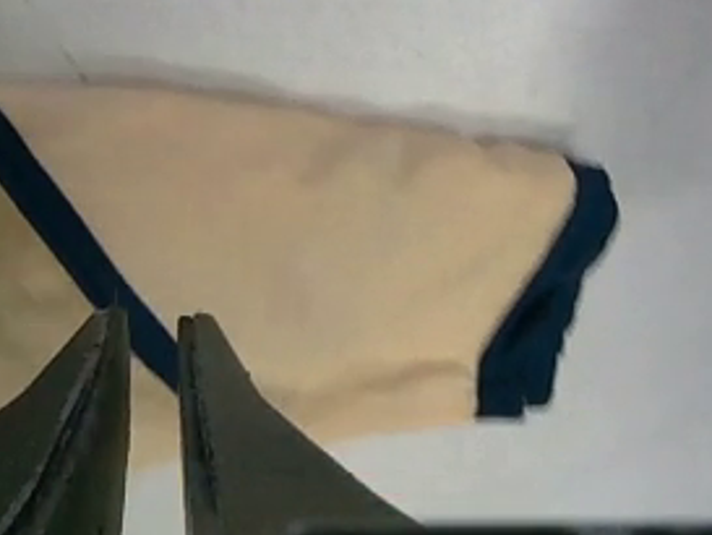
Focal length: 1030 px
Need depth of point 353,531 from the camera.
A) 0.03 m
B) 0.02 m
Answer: A)
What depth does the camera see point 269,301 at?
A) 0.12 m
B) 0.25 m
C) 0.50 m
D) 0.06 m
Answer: B)
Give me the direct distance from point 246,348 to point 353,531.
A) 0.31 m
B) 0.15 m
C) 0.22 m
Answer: C)
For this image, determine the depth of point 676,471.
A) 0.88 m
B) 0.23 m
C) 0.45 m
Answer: C)
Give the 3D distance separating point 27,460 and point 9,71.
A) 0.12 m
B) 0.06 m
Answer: A)
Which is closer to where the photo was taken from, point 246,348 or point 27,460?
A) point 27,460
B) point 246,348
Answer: A)
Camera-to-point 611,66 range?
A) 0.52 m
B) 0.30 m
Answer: B)
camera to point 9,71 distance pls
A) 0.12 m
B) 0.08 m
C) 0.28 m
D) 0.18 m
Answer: D)
